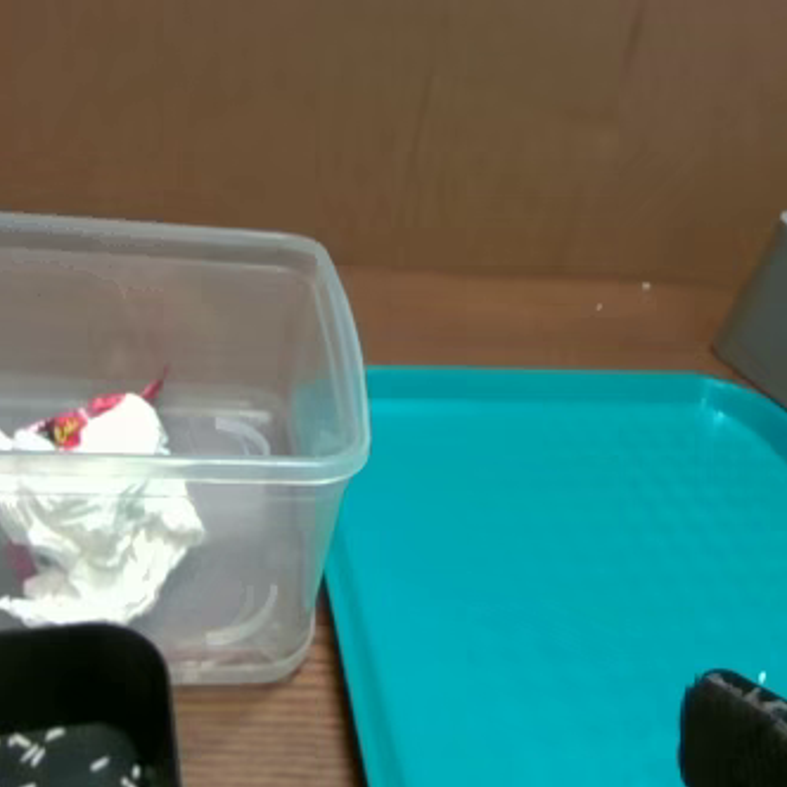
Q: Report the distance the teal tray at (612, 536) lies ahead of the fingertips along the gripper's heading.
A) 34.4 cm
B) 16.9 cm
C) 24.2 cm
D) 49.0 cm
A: C
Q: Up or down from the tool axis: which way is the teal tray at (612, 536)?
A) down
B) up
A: A
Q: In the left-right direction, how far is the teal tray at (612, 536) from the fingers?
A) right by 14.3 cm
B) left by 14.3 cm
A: A
